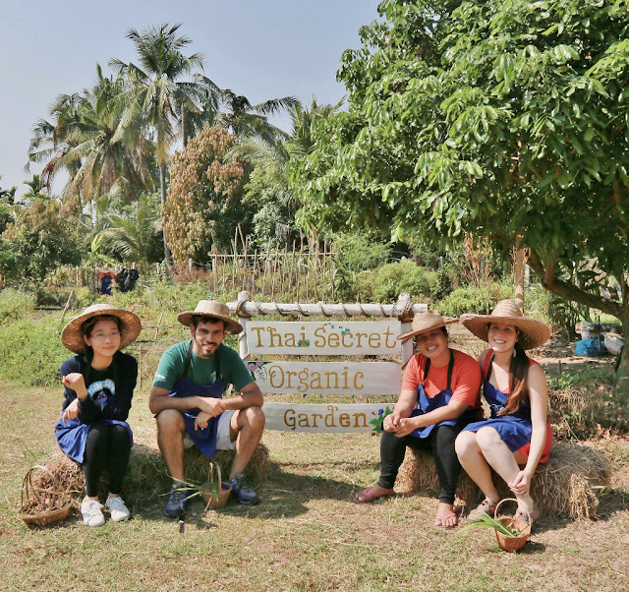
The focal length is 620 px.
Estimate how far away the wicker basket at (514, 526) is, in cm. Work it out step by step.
Edge pixels: (513, 498), (513, 552)
Real span ≈ 28.0 cm
Apparent span = 552 - 498 = 54 px
Distance = focal length · real span / apparent span = 620 · 28.0 / 54 = 321.5 cm
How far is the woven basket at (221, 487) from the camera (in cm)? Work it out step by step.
Edge pixels: (218, 464), (206, 508)
Real span ≈ 28.0 cm
Apparent span = √((218 - 206)² + (508 - 464)²) = 46 px
Distance = focal length · real span / apparent span = 620 · 28.0 / 46 = 377.4 cm
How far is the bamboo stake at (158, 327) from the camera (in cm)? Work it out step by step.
Edge pixels: (163, 311), (155, 340)
Real span ≈ 42.8 cm
Apparent span = √((163 - 155)² + (340 - 311)²) = 30 px
Distance = focal length · real span / apparent span = 620 · 42.8 / 30 = 884.5 cm
